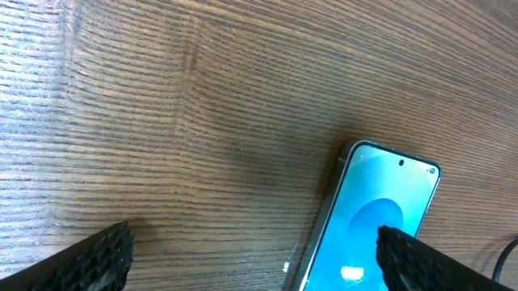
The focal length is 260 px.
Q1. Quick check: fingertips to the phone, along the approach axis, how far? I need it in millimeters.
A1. 43

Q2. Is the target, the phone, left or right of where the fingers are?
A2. right

